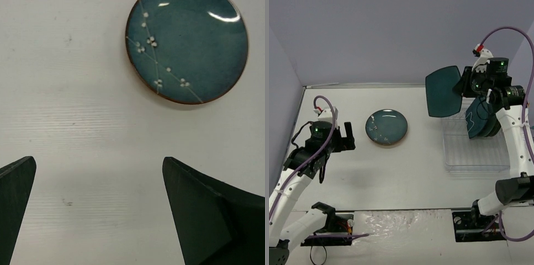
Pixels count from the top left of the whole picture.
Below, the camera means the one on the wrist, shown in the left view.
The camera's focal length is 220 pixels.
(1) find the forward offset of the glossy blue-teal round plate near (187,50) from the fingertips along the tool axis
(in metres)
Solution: Still 0.262 m.
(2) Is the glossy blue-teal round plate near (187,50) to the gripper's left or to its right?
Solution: Right, I think.
